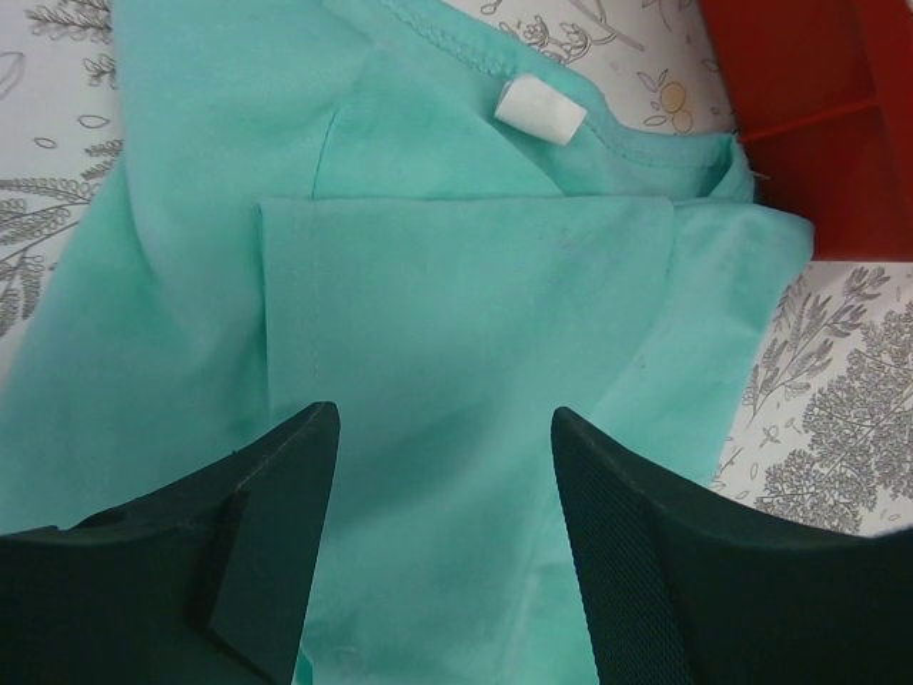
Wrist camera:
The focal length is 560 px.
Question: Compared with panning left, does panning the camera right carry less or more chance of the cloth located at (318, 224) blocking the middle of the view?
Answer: less

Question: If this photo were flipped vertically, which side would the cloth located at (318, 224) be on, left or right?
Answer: left

